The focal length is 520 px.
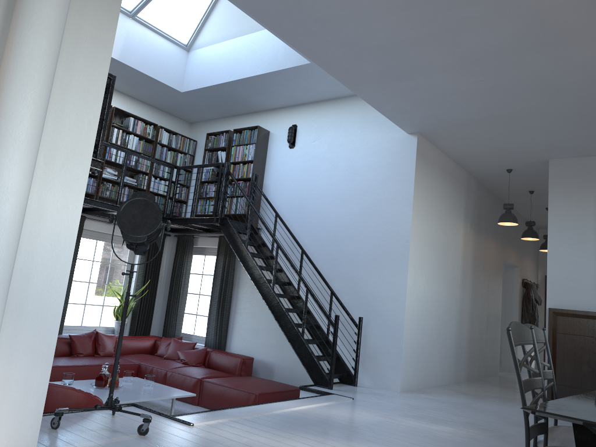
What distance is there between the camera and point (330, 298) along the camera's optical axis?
22.2ft

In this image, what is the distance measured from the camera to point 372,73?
529 centimetres

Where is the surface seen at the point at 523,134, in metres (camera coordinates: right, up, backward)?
(2.84, 0.87, -6.50)

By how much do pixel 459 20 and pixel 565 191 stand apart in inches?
158

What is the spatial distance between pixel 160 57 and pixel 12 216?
604cm

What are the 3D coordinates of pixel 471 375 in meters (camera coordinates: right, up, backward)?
(2.82, -2.79, -8.36)

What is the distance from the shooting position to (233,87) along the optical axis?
7815 millimetres

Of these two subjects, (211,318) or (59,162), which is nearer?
(59,162)

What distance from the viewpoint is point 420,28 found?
4.38 metres

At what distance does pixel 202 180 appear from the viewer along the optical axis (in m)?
8.82

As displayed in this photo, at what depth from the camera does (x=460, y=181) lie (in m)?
8.15

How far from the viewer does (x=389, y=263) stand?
6.70 meters

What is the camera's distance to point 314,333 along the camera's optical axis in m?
6.81

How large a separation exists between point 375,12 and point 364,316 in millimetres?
3971

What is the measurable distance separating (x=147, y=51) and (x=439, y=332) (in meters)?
5.93

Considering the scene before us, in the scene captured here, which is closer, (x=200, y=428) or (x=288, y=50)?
(x=200, y=428)

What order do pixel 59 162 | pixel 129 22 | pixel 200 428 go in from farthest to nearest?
pixel 129 22 > pixel 200 428 > pixel 59 162

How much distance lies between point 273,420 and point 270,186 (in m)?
4.61

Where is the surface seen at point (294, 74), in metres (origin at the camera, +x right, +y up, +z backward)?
(-0.05, 1.78, -7.16)

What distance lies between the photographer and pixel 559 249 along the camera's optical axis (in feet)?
23.1

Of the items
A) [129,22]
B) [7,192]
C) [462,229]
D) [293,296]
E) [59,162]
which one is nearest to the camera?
[7,192]

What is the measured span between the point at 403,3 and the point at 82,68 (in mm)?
2453

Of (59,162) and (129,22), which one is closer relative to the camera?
(59,162)
